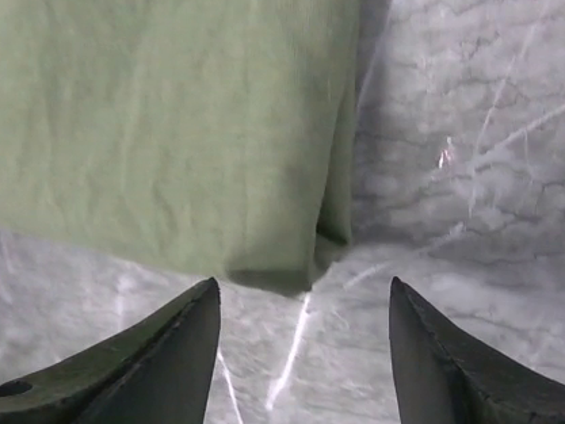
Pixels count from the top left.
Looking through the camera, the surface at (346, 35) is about 0.136 metres away.
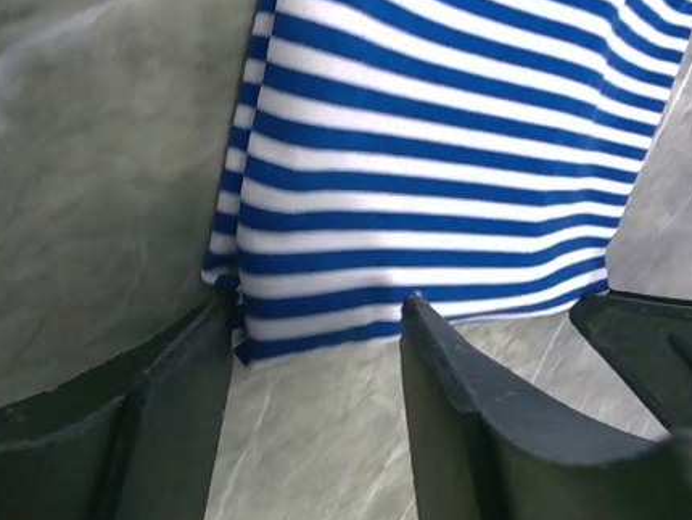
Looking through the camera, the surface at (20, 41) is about 0.103 metres away.
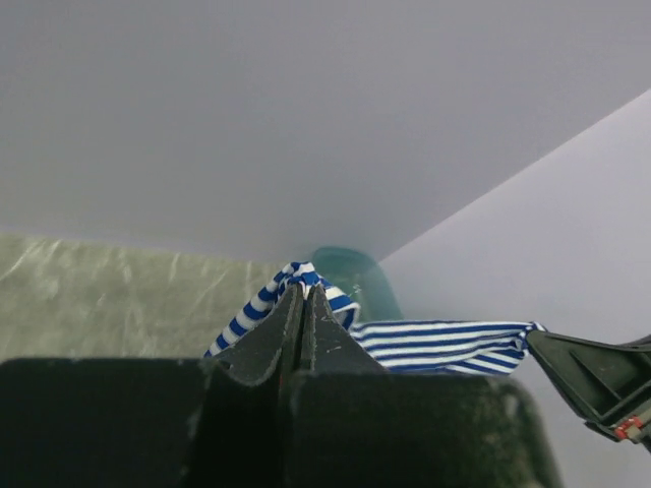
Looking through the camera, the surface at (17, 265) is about 0.515 metres away.
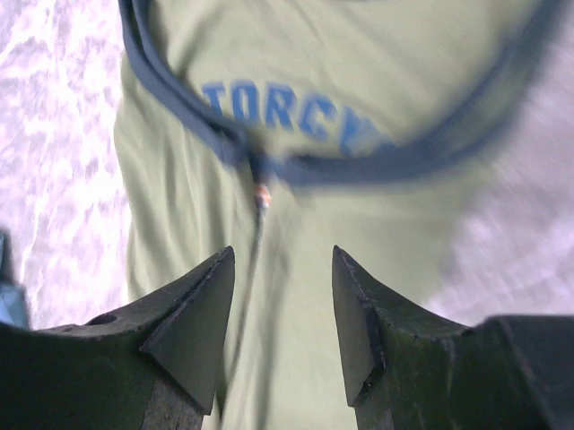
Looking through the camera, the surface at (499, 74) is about 0.188 metres away.
